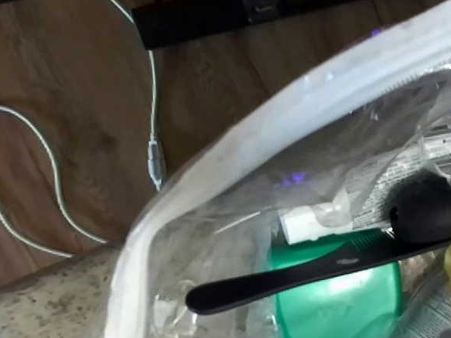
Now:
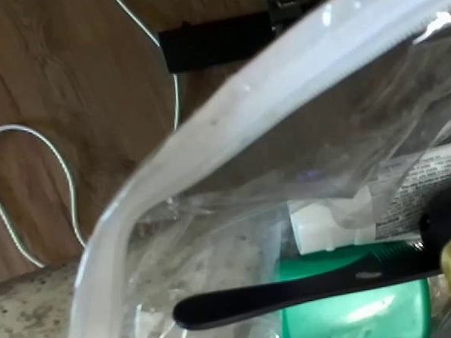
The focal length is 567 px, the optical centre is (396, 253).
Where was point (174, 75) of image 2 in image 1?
[150, 51]
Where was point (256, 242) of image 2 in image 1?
[250, 234]
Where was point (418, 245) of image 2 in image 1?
[390, 233]
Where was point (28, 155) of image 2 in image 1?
[8, 135]
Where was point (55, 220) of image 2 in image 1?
[40, 198]
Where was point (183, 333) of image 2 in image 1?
[194, 317]
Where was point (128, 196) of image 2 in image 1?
[152, 216]
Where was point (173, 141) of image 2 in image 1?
[189, 172]
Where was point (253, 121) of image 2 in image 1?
[251, 158]
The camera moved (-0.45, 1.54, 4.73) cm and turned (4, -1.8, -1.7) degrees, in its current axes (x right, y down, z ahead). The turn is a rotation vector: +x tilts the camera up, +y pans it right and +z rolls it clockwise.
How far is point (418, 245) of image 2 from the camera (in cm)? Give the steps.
Match in image 1: (390, 233)
Lens distortion: small
Corrected for the turn = (390, 233) rotated by (-4, 1.8, 1.7) degrees = (408, 273)
Disparity in y = 273 - 245 = 28 px
Pixels from centre = 273 - 253 = 20 px
Depth = (focal length × move down - pixels from centre × move ahead) / disparity = (567 × 1.54 - 20 × 4.73) / 28 = (873.18 - 94.6) / 28 = 778.58 / 28 = 27.8 cm
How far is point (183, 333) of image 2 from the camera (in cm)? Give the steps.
Match in image 1: (194, 317)
Lens distortion: small
Corrected for the turn = (194, 317) rotated by (-4, 1.8, 1.7) degrees = (210, 351)
Disparity in x = 210 - 183 = 27 px
Pixels from centre = 210 - 396 = -186 px
Depth = (focal length × move right - pixels from centre × move ahead) / disparity = (567 × (-0.45) - (-186) × 4.73) / 27 = (-255.15 - (-879.78)) / 27 = 624.63 / 27 = 23.1 cm
